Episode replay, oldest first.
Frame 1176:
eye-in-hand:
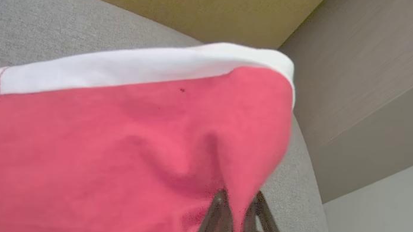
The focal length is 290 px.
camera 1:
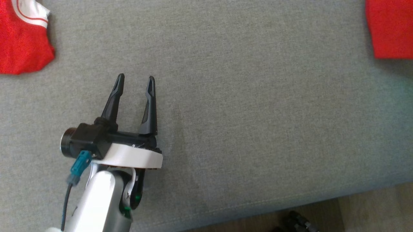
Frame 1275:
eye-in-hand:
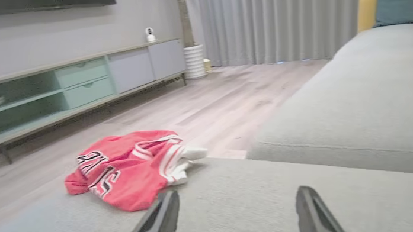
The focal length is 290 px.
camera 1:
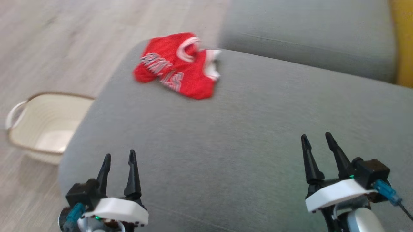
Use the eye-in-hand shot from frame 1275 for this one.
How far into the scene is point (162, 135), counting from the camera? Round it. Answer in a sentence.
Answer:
Looking through the camera, point (162, 135) is about 0.57 m away.
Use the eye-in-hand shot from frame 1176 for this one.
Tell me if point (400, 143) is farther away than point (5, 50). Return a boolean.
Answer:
True
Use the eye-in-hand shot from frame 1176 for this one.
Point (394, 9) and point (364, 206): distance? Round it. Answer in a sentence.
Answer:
The vector from point (394, 9) to point (364, 206) has a length of 0.38 m.
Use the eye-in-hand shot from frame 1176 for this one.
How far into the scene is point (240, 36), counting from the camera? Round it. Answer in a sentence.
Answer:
From where the picture was taken, point (240, 36) is about 0.44 m away.
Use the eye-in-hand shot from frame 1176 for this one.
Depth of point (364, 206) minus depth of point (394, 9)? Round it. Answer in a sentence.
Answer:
With point (394, 9) set to zero depth, point (364, 206) sits at 0.21 m.
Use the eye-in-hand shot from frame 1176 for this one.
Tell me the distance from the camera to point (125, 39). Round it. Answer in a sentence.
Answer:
Point (125, 39) has a depth from the camera of 0.29 m.
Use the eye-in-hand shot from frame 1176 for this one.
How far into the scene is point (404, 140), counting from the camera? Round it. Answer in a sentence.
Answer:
Looking through the camera, point (404, 140) is about 0.41 m away.
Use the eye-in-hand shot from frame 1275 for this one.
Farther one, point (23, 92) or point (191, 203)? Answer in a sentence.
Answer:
Depth comparison of point (23, 92) and point (191, 203): the farther is point (23, 92).
